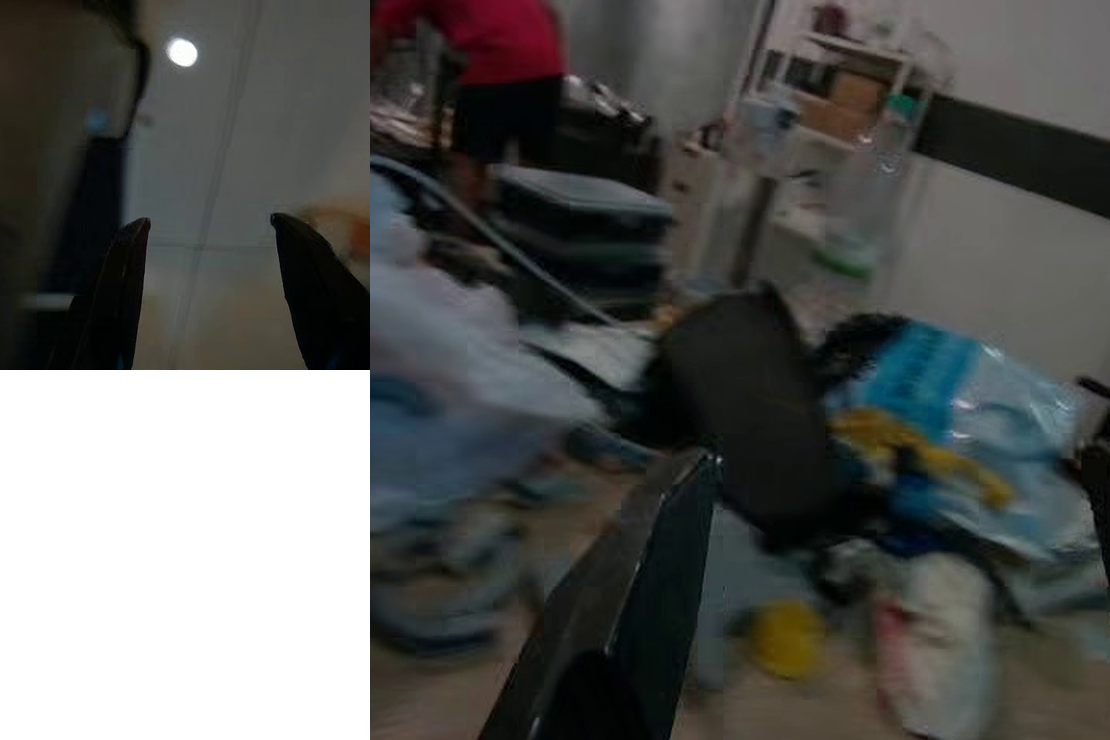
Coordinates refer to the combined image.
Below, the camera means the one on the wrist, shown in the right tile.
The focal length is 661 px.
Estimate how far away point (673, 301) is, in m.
0.693
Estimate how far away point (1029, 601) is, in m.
0.384
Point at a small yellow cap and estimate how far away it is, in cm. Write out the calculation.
Location: (754, 636)
Edge pixels: (776, 677), (794, 599)
Apparent size = √((794 − 776)² + (677 − 599)²) = 80 px
Physical size ≈ 3.7 cm
Depth = focal length × physical size / apparent size = 661 × 3.7 / 80 = 30.6 cm
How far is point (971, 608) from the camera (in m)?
0.339
